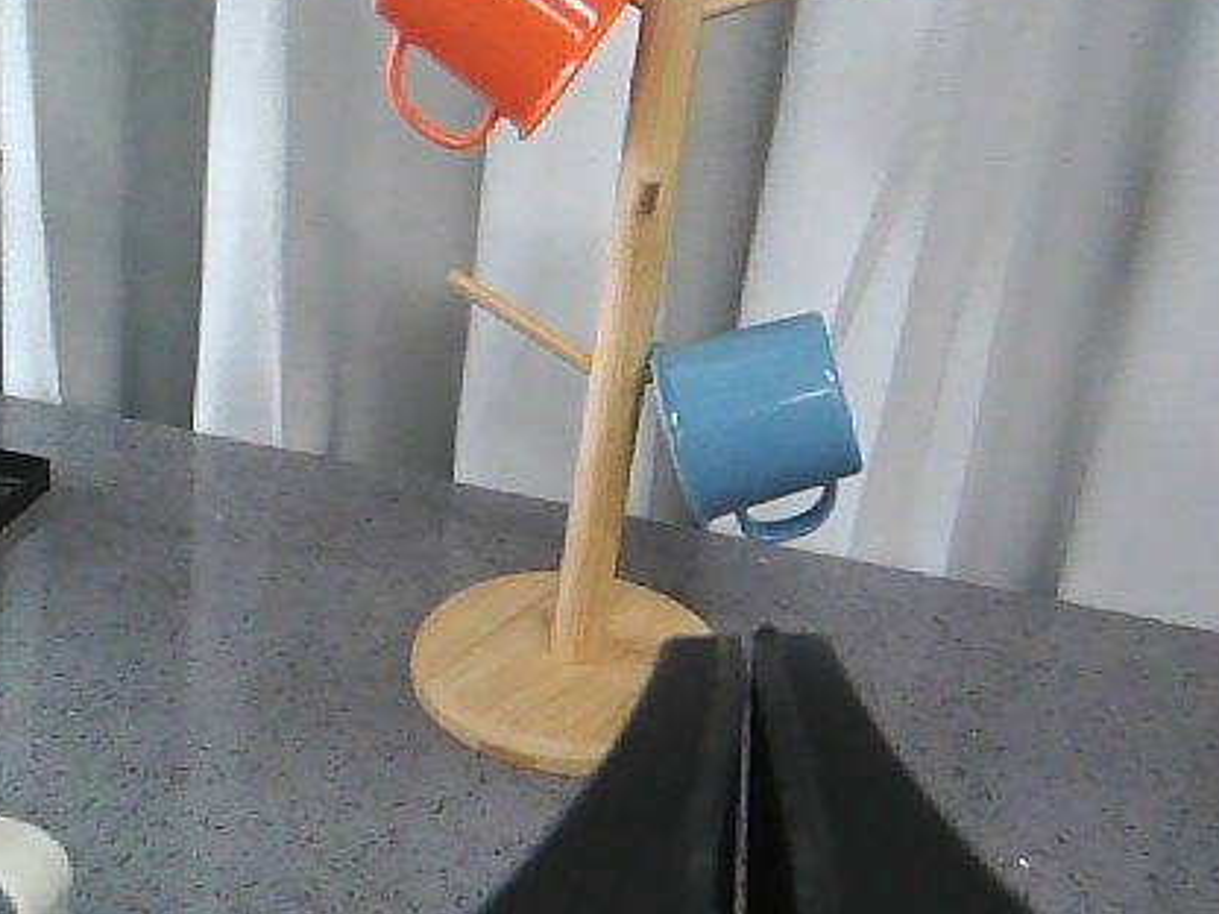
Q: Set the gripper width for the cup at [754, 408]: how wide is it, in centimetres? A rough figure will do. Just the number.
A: 7
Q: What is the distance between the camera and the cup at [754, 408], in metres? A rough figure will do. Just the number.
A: 0.53
